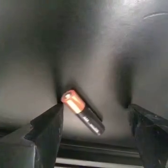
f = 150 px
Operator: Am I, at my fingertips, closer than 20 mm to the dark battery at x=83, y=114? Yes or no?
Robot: Yes.
